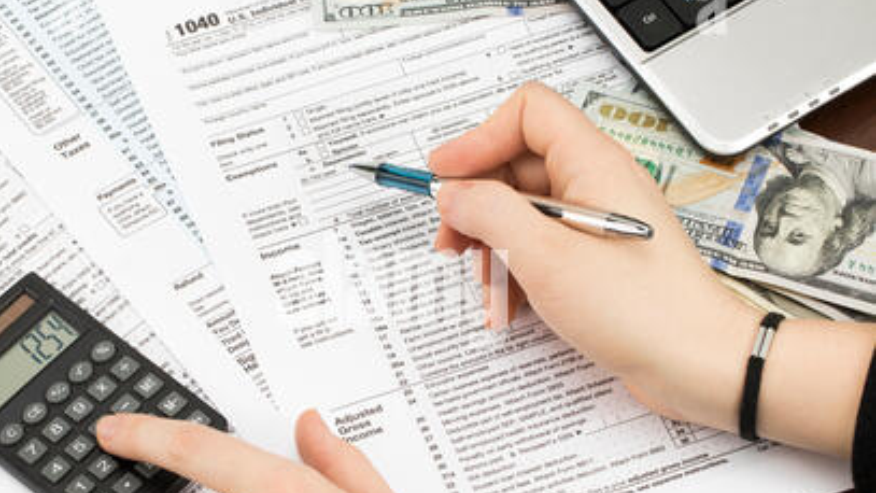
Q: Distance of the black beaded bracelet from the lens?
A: 63.8 cm.
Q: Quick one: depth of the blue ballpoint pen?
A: 64.1 cm.
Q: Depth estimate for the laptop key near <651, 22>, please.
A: 70.6 cm.
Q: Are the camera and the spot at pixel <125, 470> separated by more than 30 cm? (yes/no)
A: Yes.
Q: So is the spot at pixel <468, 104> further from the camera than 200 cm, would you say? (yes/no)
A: No.
